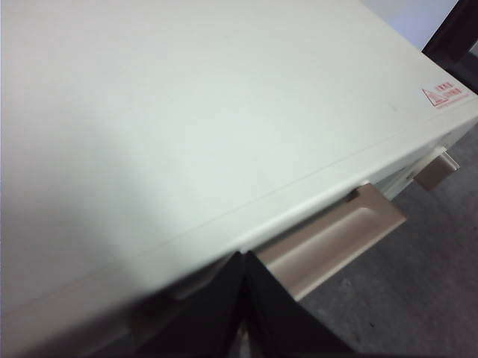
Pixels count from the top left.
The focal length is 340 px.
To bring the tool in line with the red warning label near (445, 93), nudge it right.
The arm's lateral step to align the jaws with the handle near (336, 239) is 1.5 inches to the right.
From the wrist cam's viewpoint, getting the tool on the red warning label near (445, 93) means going up.
